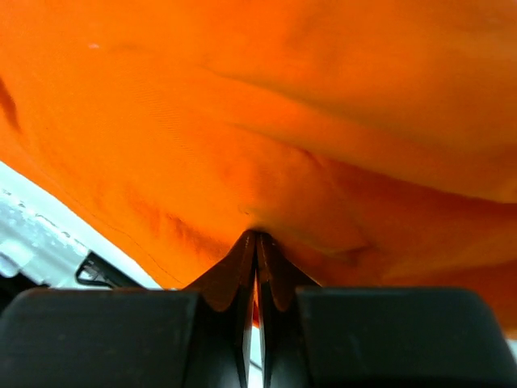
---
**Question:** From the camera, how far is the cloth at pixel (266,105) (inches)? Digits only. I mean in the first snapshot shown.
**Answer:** 3.9

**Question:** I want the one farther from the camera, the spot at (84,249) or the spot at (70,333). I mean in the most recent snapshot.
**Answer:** spot at (84,249)

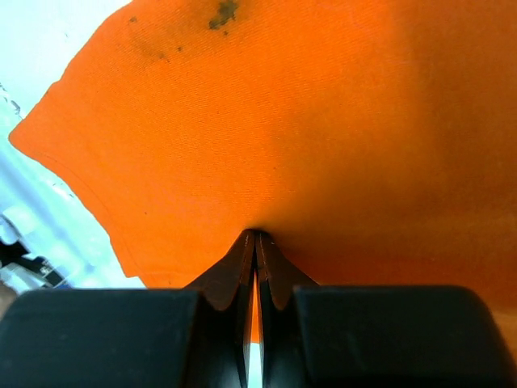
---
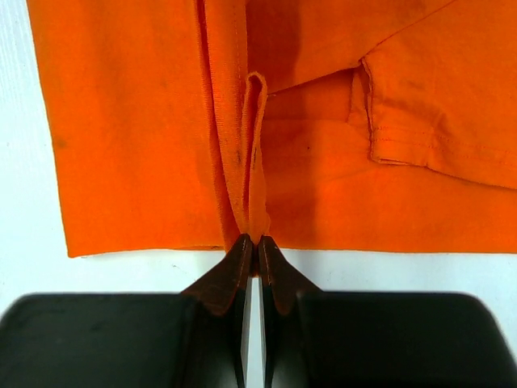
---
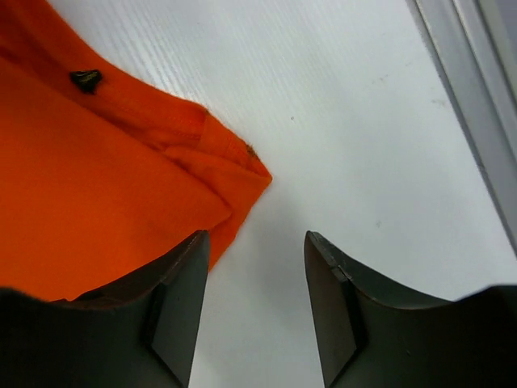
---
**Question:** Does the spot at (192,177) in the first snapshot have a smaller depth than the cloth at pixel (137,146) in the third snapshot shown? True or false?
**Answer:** True

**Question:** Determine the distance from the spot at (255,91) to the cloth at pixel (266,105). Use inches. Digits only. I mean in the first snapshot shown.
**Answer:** 0.2

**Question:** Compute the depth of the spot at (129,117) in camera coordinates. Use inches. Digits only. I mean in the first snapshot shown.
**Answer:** 5.1

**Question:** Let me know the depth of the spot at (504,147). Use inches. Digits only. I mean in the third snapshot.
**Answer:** 7.4

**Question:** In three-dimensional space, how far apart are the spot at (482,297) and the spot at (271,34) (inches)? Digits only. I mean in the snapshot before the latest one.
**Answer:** 8.8

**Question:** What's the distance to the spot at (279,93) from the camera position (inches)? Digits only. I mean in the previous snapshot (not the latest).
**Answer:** 7.8

